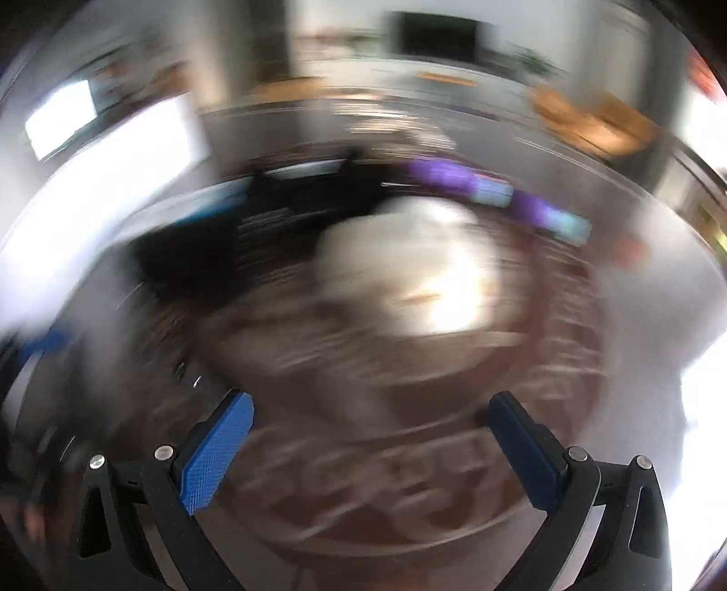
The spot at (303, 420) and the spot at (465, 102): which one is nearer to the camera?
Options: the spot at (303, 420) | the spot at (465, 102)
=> the spot at (303, 420)
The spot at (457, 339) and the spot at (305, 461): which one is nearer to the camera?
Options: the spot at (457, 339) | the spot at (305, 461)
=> the spot at (305, 461)
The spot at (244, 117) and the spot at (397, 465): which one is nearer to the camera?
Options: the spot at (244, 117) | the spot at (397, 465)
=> the spot at (397, 465)
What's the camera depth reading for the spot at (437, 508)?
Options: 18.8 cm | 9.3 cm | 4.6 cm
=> 9.3 cm
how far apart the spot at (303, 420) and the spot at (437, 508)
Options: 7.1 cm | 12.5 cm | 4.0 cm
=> 7.1 cm
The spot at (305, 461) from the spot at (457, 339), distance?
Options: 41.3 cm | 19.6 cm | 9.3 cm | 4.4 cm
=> 9.3 cm
